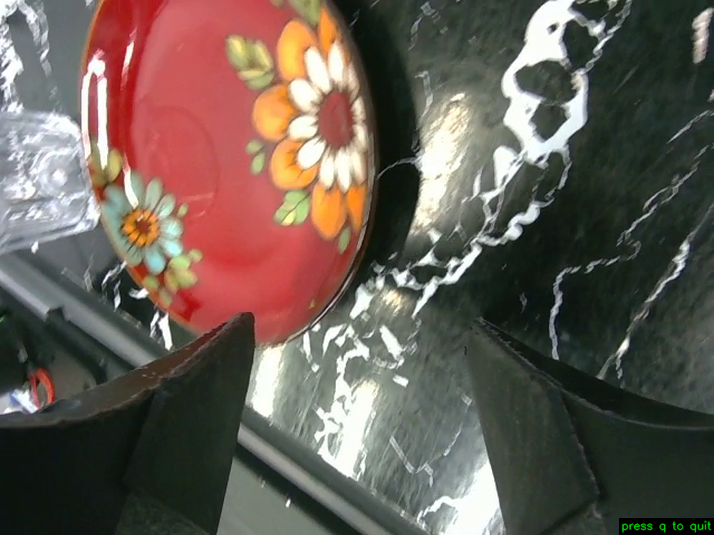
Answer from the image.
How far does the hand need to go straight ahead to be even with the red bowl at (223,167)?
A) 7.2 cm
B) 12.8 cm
A
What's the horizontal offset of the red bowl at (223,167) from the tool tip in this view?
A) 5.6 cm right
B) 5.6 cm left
B
